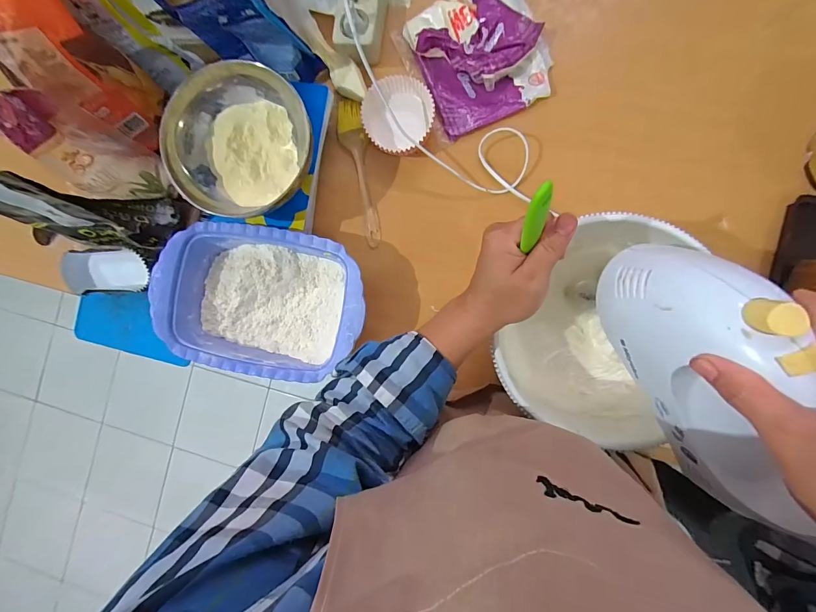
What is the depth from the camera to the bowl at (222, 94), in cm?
44.5
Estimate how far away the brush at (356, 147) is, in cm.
51.2
